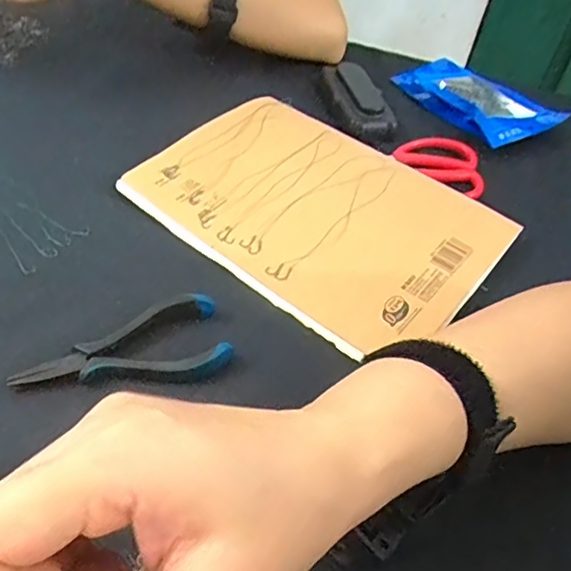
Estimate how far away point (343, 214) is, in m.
0.432
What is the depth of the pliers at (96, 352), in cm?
33.2
